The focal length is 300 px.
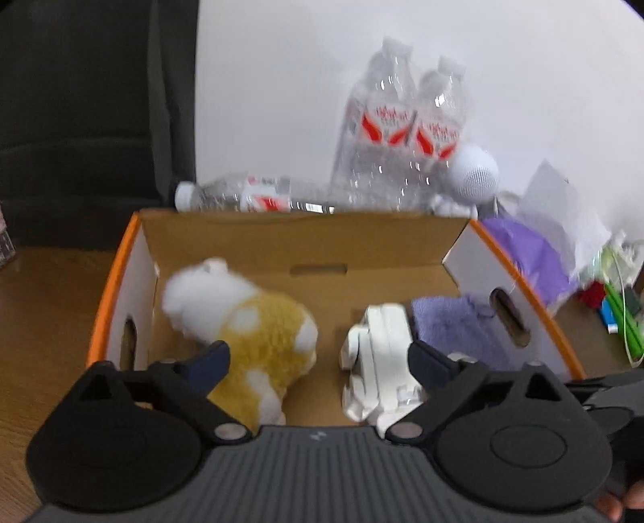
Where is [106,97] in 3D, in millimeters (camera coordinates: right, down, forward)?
(-168, -136, 161)

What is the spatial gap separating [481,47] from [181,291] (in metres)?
0.416

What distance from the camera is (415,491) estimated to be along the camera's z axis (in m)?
0.041

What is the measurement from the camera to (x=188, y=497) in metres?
0.037

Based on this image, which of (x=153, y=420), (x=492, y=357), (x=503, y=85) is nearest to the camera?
(x=153, y=420)

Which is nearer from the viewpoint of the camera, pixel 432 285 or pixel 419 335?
pixel 419 335

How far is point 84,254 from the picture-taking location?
0.249 metres

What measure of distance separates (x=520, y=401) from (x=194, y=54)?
36.1cm

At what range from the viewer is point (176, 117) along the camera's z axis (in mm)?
238

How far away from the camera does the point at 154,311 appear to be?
222mm

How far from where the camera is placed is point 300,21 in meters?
0.234

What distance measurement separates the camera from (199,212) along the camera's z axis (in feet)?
0.745

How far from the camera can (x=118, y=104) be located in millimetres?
168

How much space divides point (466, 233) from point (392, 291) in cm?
10.8

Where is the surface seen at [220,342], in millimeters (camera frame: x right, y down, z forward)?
(-46, 33, 132)

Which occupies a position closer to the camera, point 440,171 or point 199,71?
point 199,71

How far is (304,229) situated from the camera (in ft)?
0.846

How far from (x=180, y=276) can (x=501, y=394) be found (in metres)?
0.207

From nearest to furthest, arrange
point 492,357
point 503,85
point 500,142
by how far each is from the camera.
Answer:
1. point 492,357
2. point 503,85
3. point 500,142

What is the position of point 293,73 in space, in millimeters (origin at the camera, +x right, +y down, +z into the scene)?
(-30, -217, 278)

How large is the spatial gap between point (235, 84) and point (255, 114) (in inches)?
1.77

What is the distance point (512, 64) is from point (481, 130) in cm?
11.1

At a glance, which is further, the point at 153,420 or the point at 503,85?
the point at 503,85
